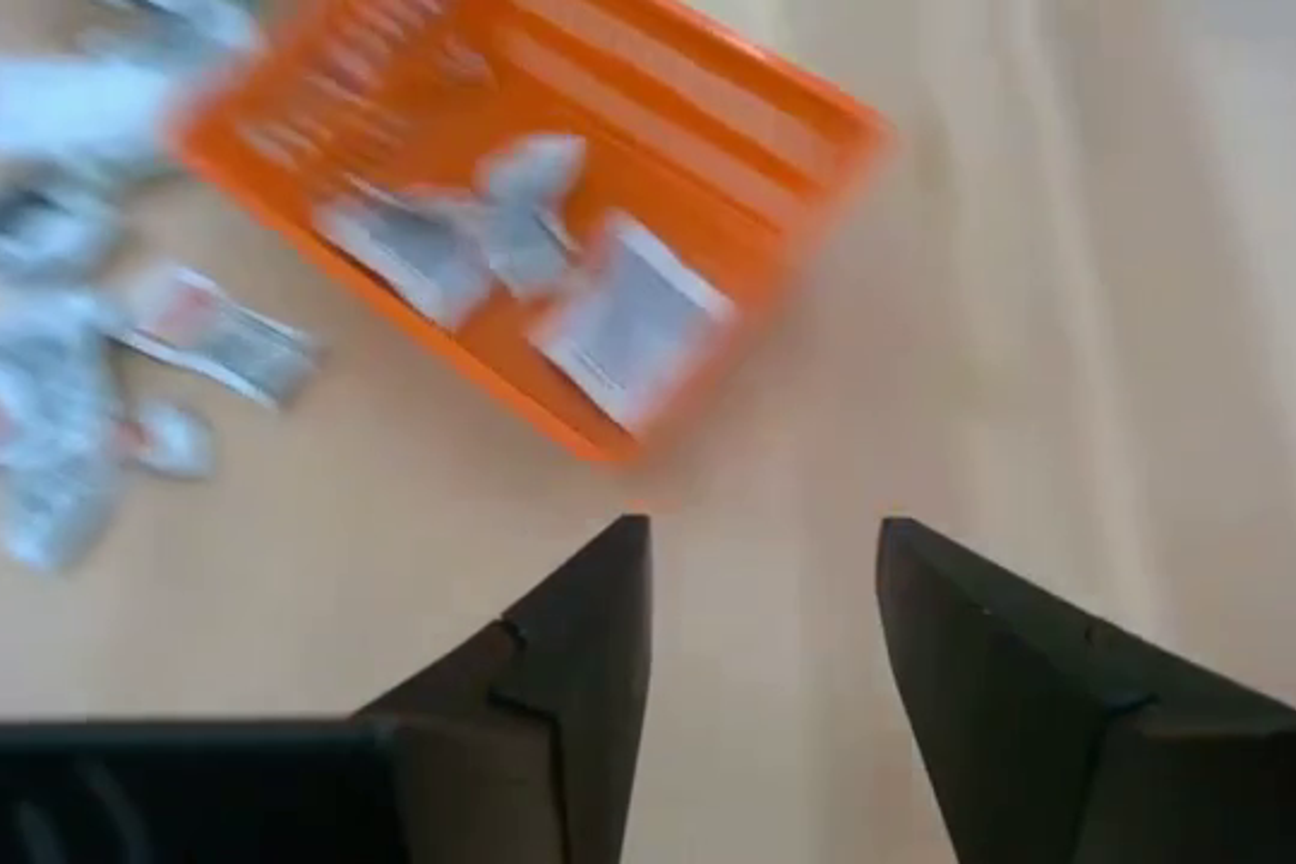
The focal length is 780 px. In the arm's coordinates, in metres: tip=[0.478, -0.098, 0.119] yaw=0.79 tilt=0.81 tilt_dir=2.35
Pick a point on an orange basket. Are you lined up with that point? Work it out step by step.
Orange basket: pixel (733, 145)
Going straight down, the gripper lands at: (714, 684)
Error right in the picture: about 0.009 m
Error up in the picture: about 0.175 m
Picture right, in the arm's axes = (cos(yaw), sin(yaw)) = (cos(0.79), sin(0.79)) = (0.704, 0.710)
Picture up, in the arm's axes = (-sin(yaw), cos(yaw)) = (-0.710, 0.704)
Move = error right * picture right + error up * picture up = 0.009 * (0.704, 0.710) + 0.175 * (-0.710, 0.704) = (-0.118, 0.130) m
New position = tip + move = (0.478, -0.098) + (-0.118, 0.130) = (0.360, 0.032) m
Length of the move = sqrt((-0.118)^2 + 0.130^2) = 0.176 m
Lined up (within 0.02 m)? 0.176 >= 0.02, so no
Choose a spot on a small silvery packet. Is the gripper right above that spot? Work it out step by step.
Small silvery packet: pixel (193, 327)
Going straight down, the gripper lands at: (714, 684)
Error right in the picture: about -0.163 m
Error up in the picture: about 0.105 m
Picture right, in the arm's axes = (cos(yaw), sin(yaw)) = (cos(0.79), sin(0.79)) = (0.704, 0.710)
Picture up, in the arm's axes = (-sin(yaw), cos(yaw)) = (-0.710, 0.704)
Move = error right * picture right + error up * picture up = -0.163 * (0.704, 0.710) + 0.105 * (-0.710, 0.704) = (-0.189, -0.042) m
New position = tip + move = (0.478, -0.098) + (-0.189, -0.042) = (0.289, -0.140) m
Length of the move = sqrt((-0.189)^2 + (-0.042)^2) = 0.194 m
Lined up (within 0.02 m)? 0.194 >= 0.02, so no
